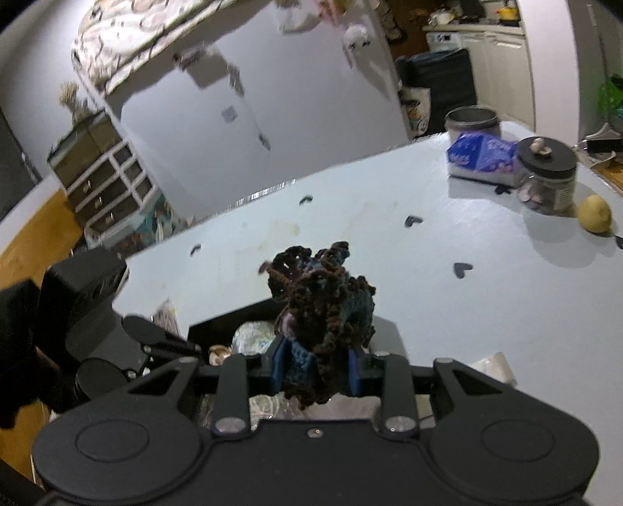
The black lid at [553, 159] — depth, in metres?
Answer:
0.266 metres
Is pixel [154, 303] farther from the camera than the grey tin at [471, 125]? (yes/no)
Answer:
Yes
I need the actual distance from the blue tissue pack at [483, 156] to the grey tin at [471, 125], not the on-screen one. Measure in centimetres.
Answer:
10.1 centimetres
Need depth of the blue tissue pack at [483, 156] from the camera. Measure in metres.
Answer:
0.370 metres
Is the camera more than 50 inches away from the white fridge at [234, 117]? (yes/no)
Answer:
No
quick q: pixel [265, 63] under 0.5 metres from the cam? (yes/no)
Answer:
No
